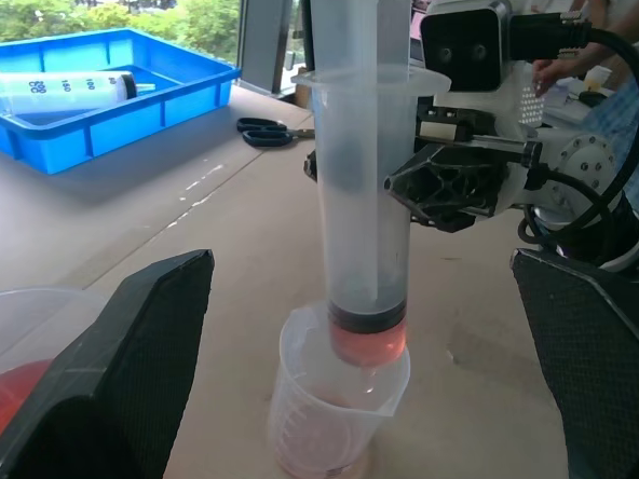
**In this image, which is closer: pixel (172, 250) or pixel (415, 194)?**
pixel (415, 194)

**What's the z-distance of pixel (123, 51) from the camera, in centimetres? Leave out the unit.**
69.6

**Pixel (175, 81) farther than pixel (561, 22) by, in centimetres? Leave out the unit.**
50.8

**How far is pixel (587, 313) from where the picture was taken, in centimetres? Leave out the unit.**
7.3

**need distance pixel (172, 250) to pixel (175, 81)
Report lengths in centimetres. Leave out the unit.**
41.3

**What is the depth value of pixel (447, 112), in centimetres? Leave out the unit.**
20.6

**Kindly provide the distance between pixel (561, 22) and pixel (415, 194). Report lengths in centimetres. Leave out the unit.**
10.4

